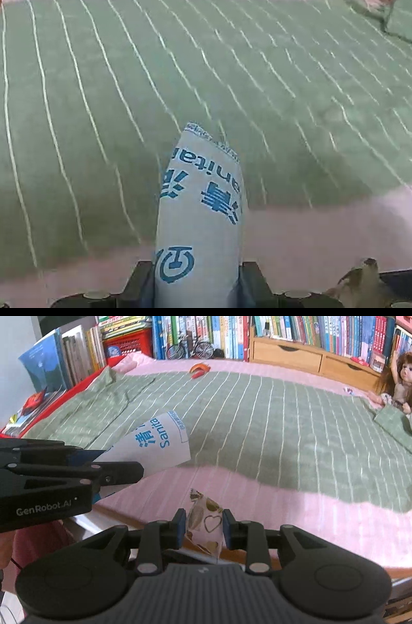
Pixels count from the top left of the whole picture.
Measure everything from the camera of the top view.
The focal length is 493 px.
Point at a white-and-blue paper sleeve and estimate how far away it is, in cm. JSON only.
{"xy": [197, 240], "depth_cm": 13.3}
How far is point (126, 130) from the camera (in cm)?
33.8
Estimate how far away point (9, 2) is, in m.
0.49
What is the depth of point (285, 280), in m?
0.26
